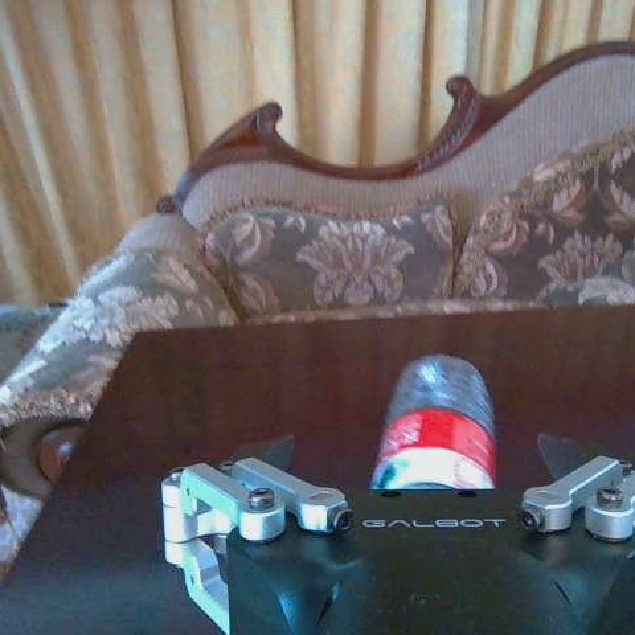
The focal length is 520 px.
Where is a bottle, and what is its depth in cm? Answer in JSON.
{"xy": [437, 446], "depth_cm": 25.8}
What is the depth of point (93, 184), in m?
1.97
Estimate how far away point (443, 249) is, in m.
1.49
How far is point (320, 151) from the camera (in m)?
2.08
